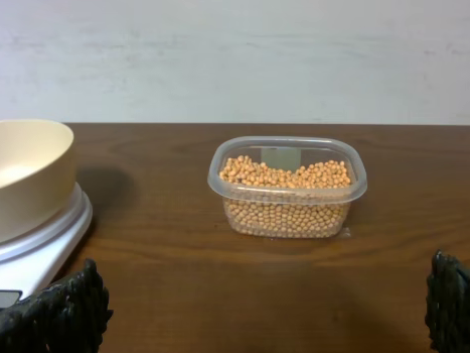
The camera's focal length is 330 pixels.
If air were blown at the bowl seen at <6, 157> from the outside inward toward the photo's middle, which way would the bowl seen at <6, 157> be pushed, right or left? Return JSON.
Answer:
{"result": "right"}
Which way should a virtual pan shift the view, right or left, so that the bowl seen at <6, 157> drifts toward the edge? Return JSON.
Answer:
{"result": "right"}
